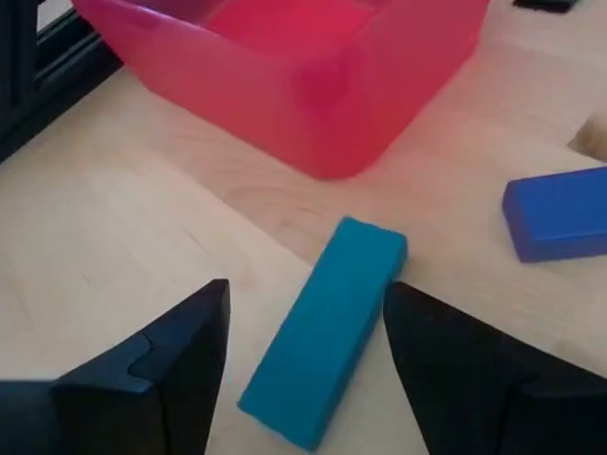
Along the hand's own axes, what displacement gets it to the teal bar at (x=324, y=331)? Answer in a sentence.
For the tool tip to get to the teal bar at (x=324, y=331), move it 0.5 cm right, 1.6 cm down and 1.1 cm forward.
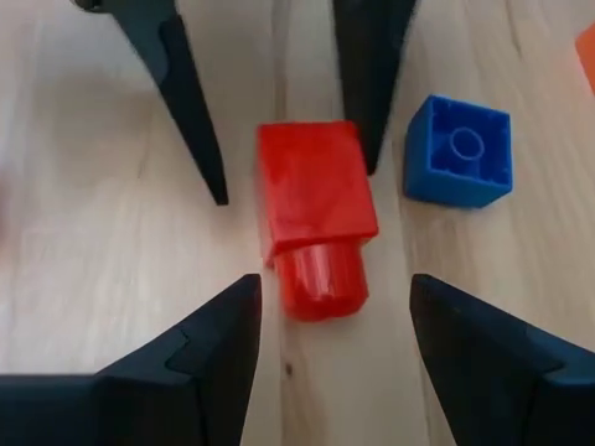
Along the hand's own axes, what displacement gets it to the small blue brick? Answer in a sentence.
For the tool tip to get to the small blue brick, move it 5.0 cm right, 3.2 cm up and 5.2 cm forward.
